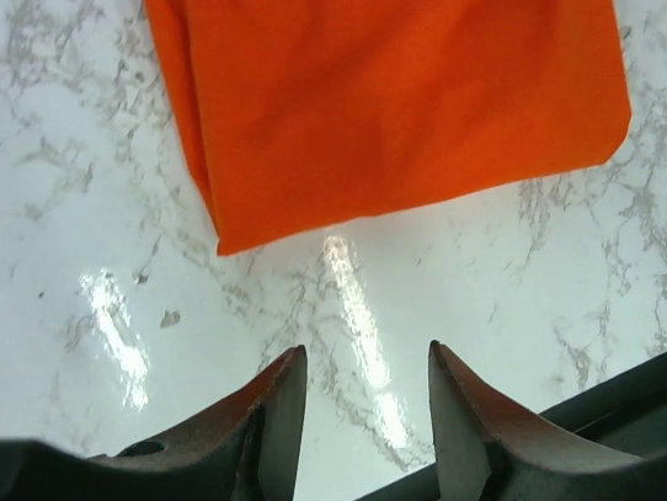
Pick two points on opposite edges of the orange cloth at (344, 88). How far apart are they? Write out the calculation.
True size: about 24.0 cm
Edge pixels: (178, 129), (616, 22)
Apparent size = sqrt((616 - 178)^2 + (129 - 22)^2) = 451 px
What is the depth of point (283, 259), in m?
0.263
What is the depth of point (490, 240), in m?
0.303
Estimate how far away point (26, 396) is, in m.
0.230
